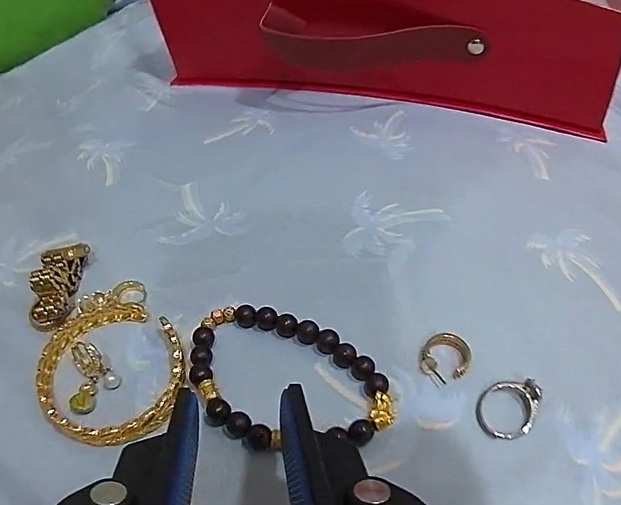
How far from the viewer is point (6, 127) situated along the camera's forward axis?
32.9cm

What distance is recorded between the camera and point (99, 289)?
0.620 feet

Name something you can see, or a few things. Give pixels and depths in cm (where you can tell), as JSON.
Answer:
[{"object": "silver ring", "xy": [506, 408]}, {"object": "gold hoop earring", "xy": [443, 358]}, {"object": "gold watch", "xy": [56, 284], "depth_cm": 17.6}, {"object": "dark bead bracelet", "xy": [298, 336]}, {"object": "open red box", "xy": [390, 27], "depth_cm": 26.8}, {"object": "small pearl earring", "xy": [89, 377], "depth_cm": 15.5}]

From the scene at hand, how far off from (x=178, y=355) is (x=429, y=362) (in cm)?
8.8

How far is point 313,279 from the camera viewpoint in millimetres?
189

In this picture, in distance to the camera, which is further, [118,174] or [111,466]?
[118,174]

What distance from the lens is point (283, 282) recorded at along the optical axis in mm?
189

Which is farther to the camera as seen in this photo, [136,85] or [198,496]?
[136,85]

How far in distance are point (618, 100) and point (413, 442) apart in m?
0.325

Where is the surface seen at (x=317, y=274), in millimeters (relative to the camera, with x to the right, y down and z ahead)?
(3, 9, 192)

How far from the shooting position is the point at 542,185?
23.4 cm

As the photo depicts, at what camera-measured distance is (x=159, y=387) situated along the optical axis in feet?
0.503

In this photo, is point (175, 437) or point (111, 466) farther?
point (111, 466)

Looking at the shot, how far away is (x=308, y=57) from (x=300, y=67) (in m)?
0.037

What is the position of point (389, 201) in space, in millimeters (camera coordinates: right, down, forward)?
(38, -24, 226)

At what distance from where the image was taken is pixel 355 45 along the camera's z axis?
25.7 centimetres

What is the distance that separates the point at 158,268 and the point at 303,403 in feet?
0.370

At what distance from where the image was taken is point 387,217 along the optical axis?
0.217m
